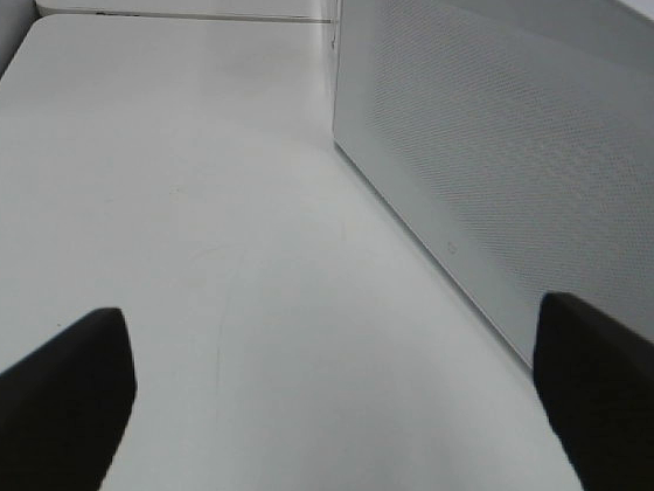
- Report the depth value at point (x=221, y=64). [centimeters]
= 62.5
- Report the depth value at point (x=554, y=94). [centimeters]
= 29.7
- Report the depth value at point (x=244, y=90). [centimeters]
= 59.7
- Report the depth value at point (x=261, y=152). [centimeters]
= 53.7
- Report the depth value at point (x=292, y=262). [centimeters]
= 45.4
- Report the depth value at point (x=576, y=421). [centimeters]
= 10.7
